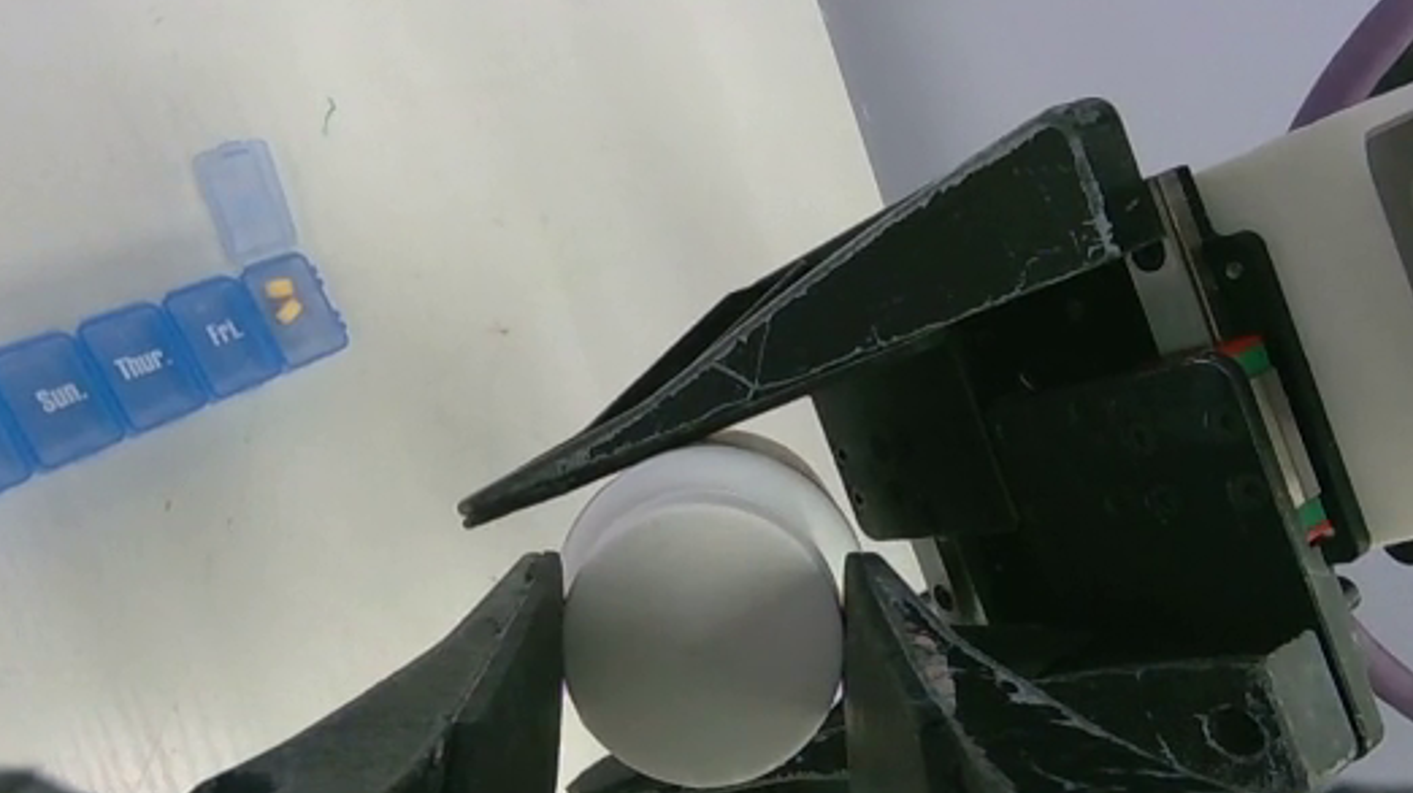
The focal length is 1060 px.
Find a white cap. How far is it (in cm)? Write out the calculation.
Location: (707, 558)
Endpoints: (710, 445), (710, 786)
Size in the image = 786 - 445 = 341 px
Actual size ~ 4.8 cm
Distance = focal length * actual size / size in the image = 1060 * 4.8 / 341 = 14.9 cm
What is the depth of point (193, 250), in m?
0.379
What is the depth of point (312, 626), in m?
0.382
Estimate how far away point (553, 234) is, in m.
0.493
